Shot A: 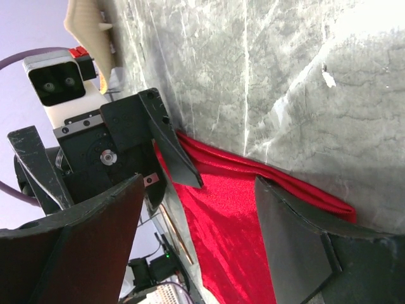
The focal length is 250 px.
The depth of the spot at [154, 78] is 29.0 cm.
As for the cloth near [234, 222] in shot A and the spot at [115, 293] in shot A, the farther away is the cloth near [234, 222] in shot A.
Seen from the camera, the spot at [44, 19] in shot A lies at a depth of 68.0 cm.
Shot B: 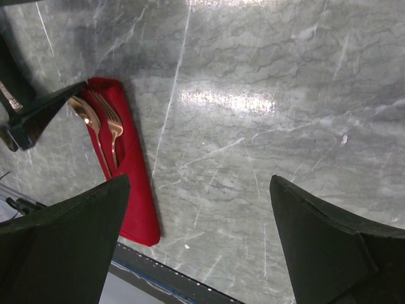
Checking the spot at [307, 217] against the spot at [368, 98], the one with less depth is the spot at [307, 217].
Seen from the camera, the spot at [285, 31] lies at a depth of 17.6 cm.
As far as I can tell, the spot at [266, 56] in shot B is 19.0 cm from the camera.
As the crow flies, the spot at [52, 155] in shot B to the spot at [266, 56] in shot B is 41.0 cm.
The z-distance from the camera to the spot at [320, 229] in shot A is 7.0 cm.
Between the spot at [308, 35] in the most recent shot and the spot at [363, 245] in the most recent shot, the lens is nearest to the spot at [363, 245] in the most recent shot.
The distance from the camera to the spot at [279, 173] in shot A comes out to 13.0 cm.
